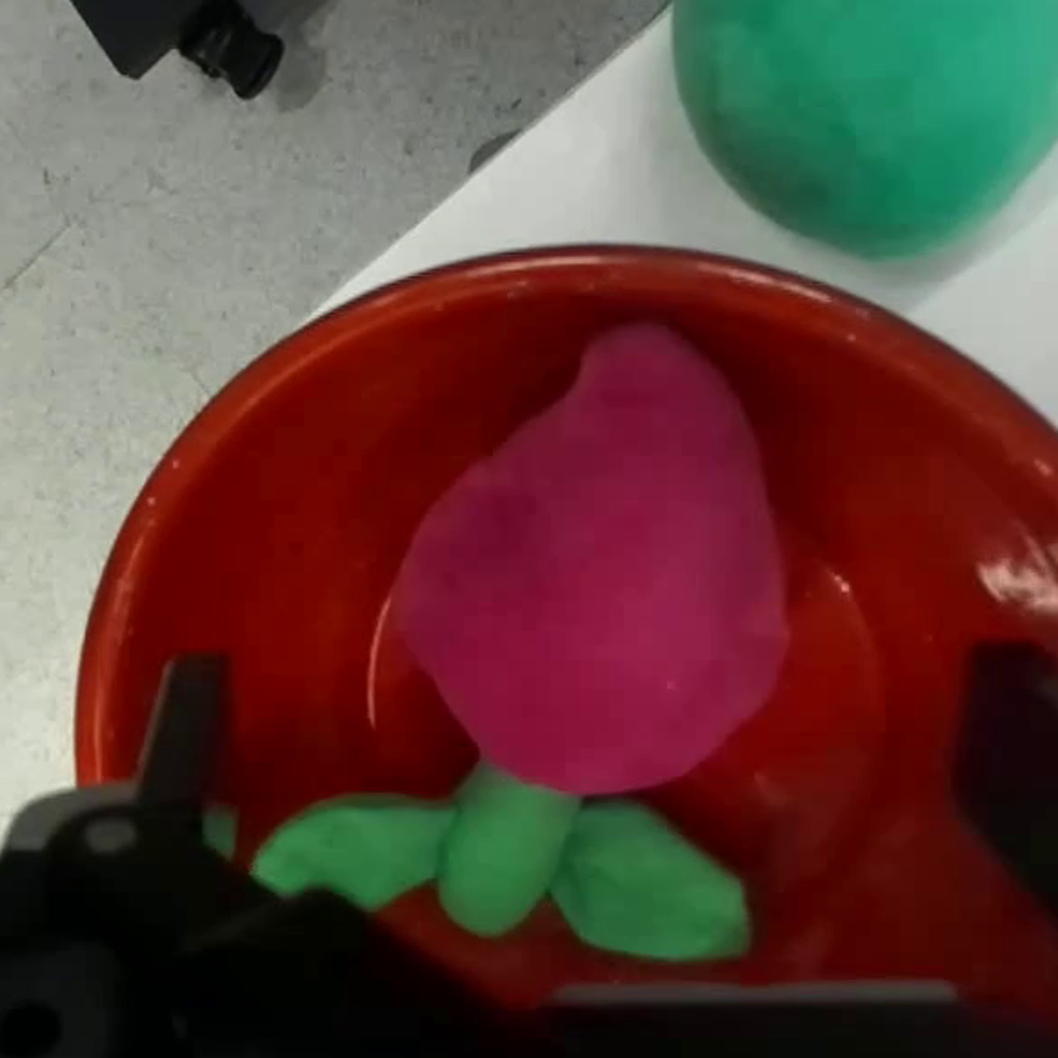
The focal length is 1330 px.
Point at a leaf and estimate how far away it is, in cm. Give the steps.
Position in the image: (355, 848)
Endpoints: (277, 829), (438, 862)
Apparent size = sqrt((438 - 277)**2 + (862 - 829)**2) = 164 px
True size ~ 3.0 cm
Depth = focal length * true size / apparent size = 1330 * 3.0 / 164 = 24.3 cm
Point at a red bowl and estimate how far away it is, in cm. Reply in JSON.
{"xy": [226, 524], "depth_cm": 22.5}
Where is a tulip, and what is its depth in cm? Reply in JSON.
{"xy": [597, 577], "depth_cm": 20.4}
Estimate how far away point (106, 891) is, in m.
0.108
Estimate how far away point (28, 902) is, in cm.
11.4
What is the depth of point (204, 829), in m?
0.125
